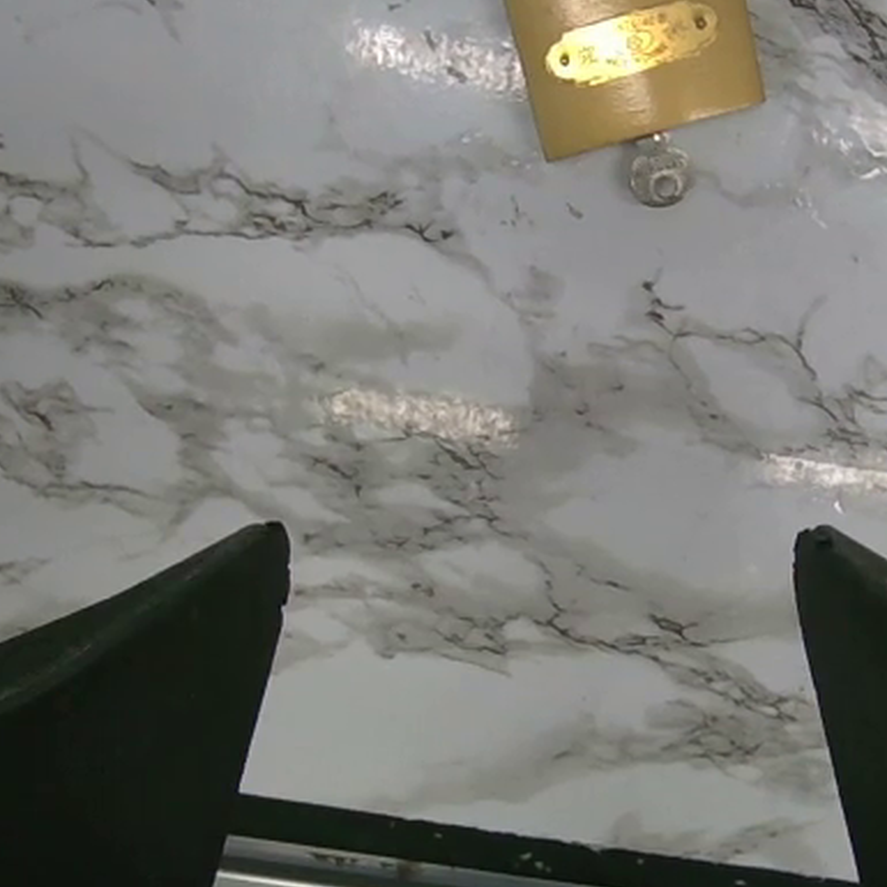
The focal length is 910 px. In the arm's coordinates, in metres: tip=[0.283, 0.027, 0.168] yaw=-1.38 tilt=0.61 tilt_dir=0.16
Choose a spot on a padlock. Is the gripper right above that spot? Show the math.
Padlock: at (634, 44)
Spot straight below the gripper: (549, 362)
Gap right in the picture ~ 0.026 m
Gap up in the picture ~ 0.094 m
Picture right, in the arm's axes = (cos(yaw), sin(yaw)) = (cos(-1.38), sin(-1.38)) = (0.190, -0.982)
Picture up, in the arm's axes = (-sin(yaw), cos(yaw)) = (0.982, 0.190)
Move = gap right * picture right + gap up * picture up = 0.026 * (0.190, -0.982) + 0.094 * (0.982, 0.190) = (0.097, -0.008) m
Target = tip + move = (0.283, 0.027) + (0.097, -0.008) = (0.380, 0.019) m
Length of the move = sqrt(0.097**2 + (-0.008)**2) = 0.097 m
Lined up (within 0.02 m)? 0.097 >= 0.02, so no
